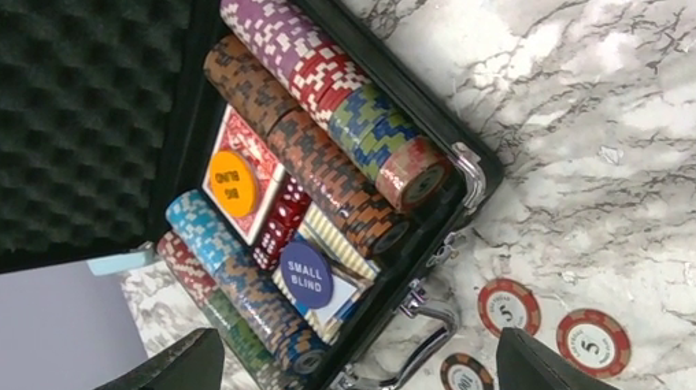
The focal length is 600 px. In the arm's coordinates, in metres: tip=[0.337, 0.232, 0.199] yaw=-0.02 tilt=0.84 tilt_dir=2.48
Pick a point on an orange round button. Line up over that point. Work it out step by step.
Orange round button: at (232, 174)
Spot straight below the gripper: (636, 188)
Offset right in the picture ≈ -0.263 m
Offset up in the picture ≈ -0.029 m (as if seen from straight overhead; perspective puts the point's pixel above the landing spot)
Picture right, in the arm's axes = (cos(yaw), sin(yaw)) = (cos(-0.02), sin(-0.02)) = (1.000, -0.020)
Picture up, in the arm's axes = (-sin(yaw), cos(yaw)) = (0.020, 1.000)
Move = offset right × picture right + offset up × picture up = -0.263 × (1.000, -0.020) + (-0.029) × (0.020, 1.000) = (-0.264, -0.024) m
Target = tip + move = (0.337, 0.232) + (-0.264, -0.024) = (0.073, 0.208) m
Distance to move = √((-0.264)² + (-0.024)²) = 0.265 m
Already lined up (within 0.02 m)? 0.265 ≥ 0.02, so no
